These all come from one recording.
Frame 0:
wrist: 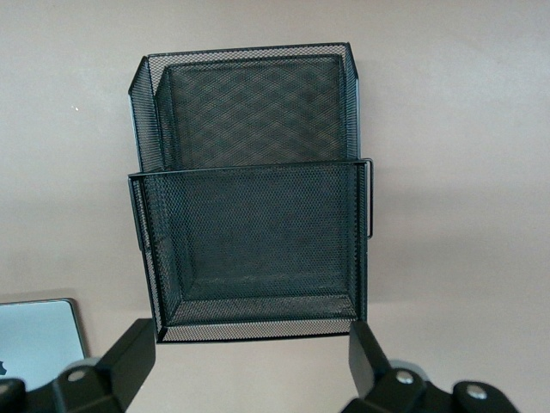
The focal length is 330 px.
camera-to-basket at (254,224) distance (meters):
0.51
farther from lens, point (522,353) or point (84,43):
point (522,353)
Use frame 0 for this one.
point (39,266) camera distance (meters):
0.53
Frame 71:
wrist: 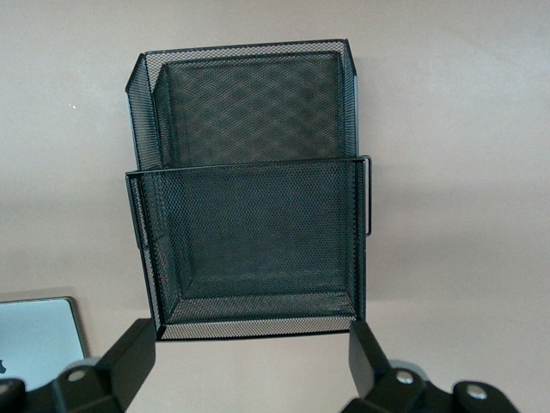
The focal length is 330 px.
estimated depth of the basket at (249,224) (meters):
0.51
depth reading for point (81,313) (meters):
0.55
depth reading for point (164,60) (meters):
0.43
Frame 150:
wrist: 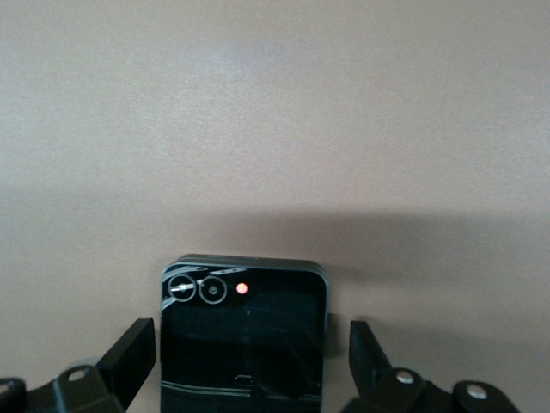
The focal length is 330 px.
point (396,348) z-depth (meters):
0.15
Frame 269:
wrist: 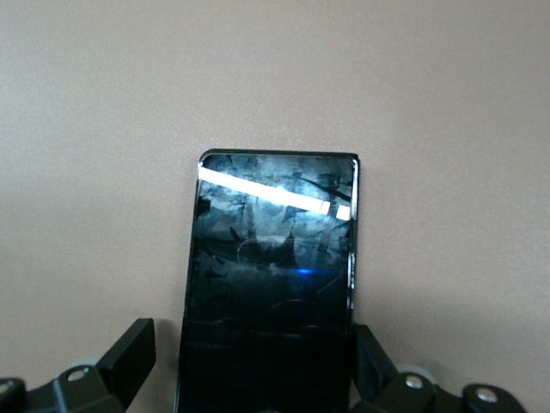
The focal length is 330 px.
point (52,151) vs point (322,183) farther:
point (52,151)
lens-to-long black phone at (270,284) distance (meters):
0.14
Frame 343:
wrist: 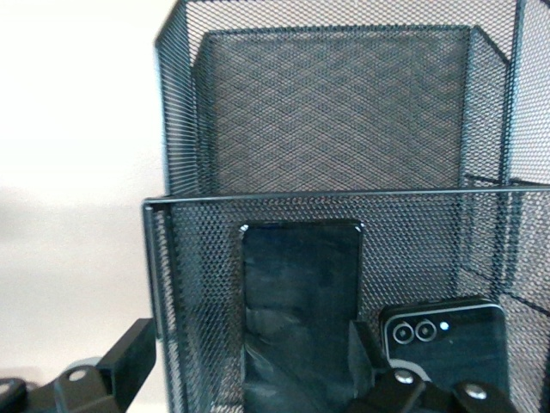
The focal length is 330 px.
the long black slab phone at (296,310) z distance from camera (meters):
0.20
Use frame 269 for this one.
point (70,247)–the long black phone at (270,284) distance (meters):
0.10
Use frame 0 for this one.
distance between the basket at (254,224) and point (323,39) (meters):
0.28
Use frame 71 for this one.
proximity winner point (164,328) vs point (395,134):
point (164,328)
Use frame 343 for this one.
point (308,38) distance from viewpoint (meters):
0.30
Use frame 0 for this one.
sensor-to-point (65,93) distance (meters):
0.47
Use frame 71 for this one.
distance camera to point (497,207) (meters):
0.50
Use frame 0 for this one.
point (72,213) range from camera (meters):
0.51
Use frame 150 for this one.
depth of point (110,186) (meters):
0.16
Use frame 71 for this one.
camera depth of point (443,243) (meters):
0.51
